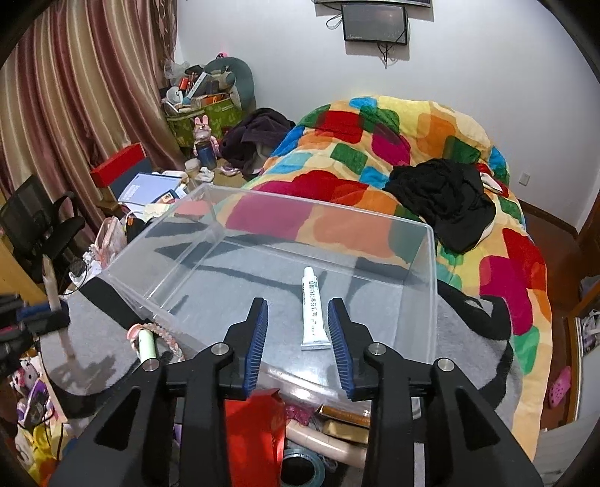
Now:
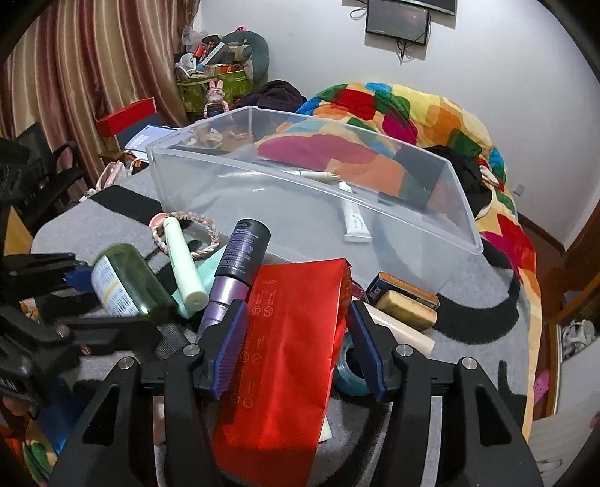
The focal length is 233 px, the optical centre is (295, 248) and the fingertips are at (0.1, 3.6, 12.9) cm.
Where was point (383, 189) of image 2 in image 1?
[365, 249]
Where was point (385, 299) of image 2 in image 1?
[327, 426]
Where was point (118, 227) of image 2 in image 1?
[105, 329]
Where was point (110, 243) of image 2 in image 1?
[99, 346]
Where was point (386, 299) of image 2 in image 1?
[328, 426]
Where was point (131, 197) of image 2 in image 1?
[111, 295]
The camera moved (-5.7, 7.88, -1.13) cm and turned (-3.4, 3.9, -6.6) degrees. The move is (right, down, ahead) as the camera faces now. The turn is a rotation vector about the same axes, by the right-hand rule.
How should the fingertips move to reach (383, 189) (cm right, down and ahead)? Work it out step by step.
Same point in image 1: (365, 249)
Lens distortion: too large to triangulate
Depth by eye ≈ 25.7 cm
Right of the camera ≈ 10.5 cm
Down from the camera ≈ -7.1 cm
Offset = (right, down, depth) − fingertips = (10.5, -7.1, 25.7) − (0.1, 3.6, 12.9) = (10.4, -10.7, 12.8) cm
Between the fingers? no
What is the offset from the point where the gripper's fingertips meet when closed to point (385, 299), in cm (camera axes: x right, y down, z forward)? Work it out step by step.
Same point in image 1: (327, 426)
Lens distortion: too large to triangulate
Depth by eye ≈ 13.5 cm
Right of the camera ≈ 5.7 cm
Down from the camera ≈ 3.2 cm
Offset = (right, down, depth) − fingertips = (5.7, 3.2, 13.5) − (0.1, 3.6, 12.9) = (5.6, -0.4, 0.6) cm
Between the fingers? no
